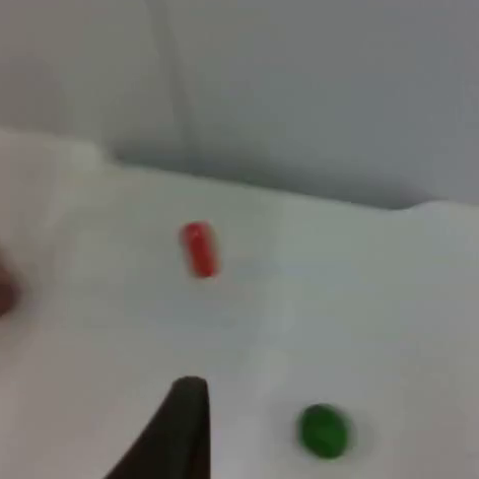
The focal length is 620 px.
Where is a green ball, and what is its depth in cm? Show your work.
Pixel: (324, 427)
Opposite edges: (325, 404), (325, 458)
Size in the image = 458 − 404 = 54 px
True size ≈ 4.1 cm
Distance from the camera = focal length × true size / size in the image = 620 × 4.1 / 54 = 47.1 cm
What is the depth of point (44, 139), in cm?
79.5
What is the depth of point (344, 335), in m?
0.57
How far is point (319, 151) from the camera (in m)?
0.67
